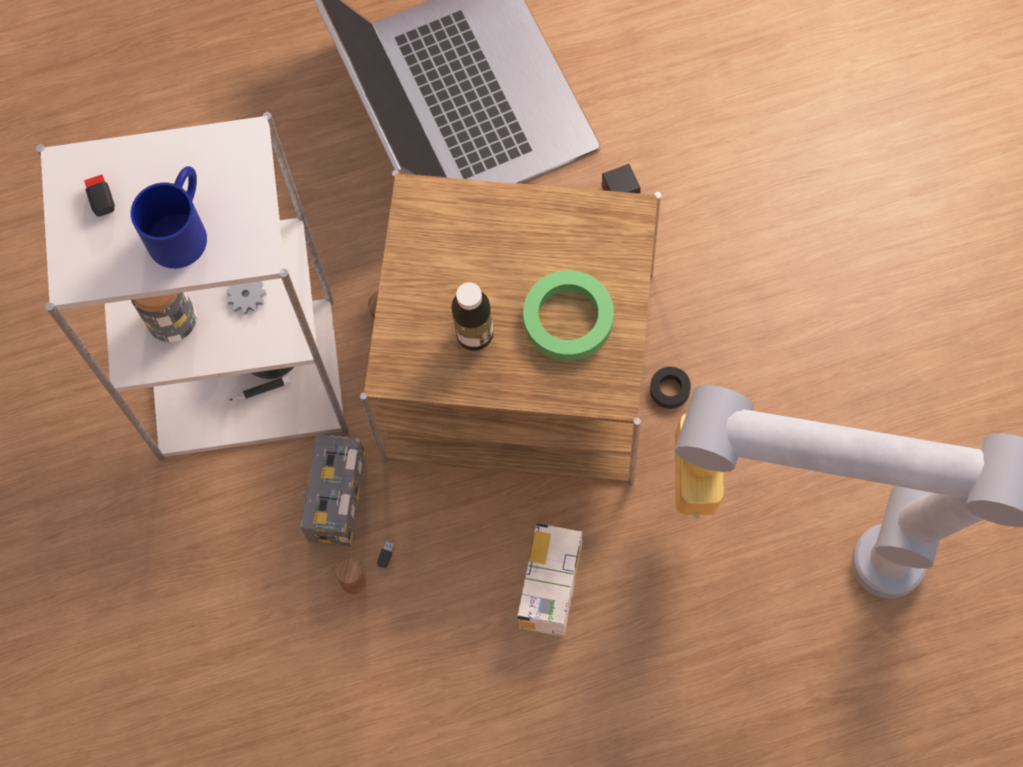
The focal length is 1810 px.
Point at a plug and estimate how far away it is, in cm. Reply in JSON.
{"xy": [99, 195], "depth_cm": 203.4}
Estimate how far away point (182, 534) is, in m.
2.511
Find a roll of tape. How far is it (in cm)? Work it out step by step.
Position in the image: (674, 376)
Opposite edges: (670, 366), (670, 408)
Span in pixels = 408 - 366 = 42 px
True span ~ 6.0 cm
Depth = focal length * true span / span in pixels = 1810 * 6.0 / 42 = 258.6 cm
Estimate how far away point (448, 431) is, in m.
2.398
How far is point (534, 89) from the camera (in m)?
2.710
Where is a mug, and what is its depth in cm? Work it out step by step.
Position in the image: (170, 222)
Opposite edges: (156, 183), (196, 260)
Span in pixels = sqrt((196 - 156)**2 + (260 - 183)**2) = 87 px
True span ~ 9.5 cm
Depth = focal length * true span / span in pixels = 1810 * 9.5 / 87 = 197.6 cm
